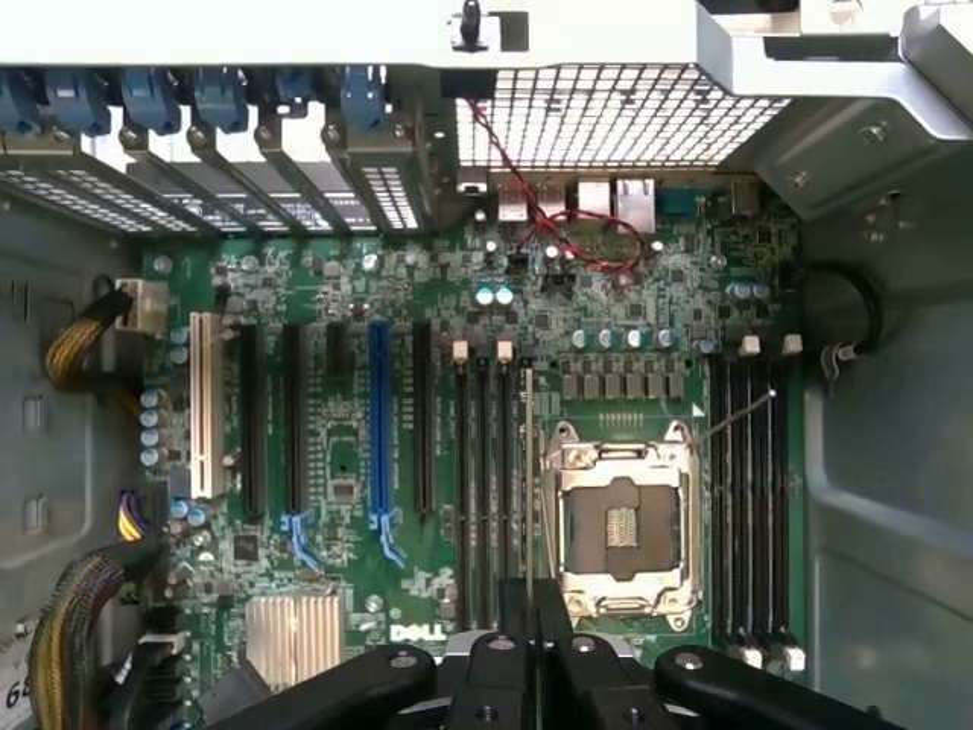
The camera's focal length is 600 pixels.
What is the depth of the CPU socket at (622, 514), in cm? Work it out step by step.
Physical span ≈ 8.3 cm
Endpoints: (622, 443), (622, 615)
Apparent span = 615 − 443 = 172 px
Distance from the camera = focal length × physical span / apparent span = 600 × 8.3 / 172 = 29.0 cm
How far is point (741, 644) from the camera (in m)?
0.28
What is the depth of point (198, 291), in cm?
28.9
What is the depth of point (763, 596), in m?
0.29
